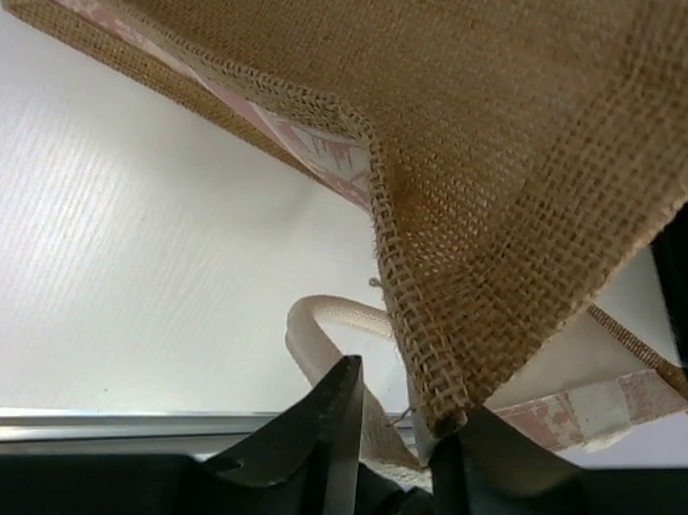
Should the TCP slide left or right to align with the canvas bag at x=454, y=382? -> right
